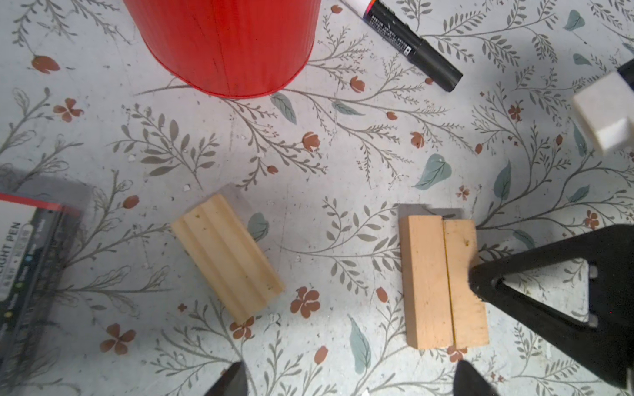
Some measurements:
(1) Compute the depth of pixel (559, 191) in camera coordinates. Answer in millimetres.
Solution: 220 millimetres.
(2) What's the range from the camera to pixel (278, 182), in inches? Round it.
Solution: 7 inches.
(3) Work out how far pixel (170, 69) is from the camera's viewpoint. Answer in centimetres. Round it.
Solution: 18 centimetres.
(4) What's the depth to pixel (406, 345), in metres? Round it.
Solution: 0.18 metres.
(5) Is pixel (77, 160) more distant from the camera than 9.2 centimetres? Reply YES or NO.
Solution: YES.
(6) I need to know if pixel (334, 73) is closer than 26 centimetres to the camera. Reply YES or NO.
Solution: YES.
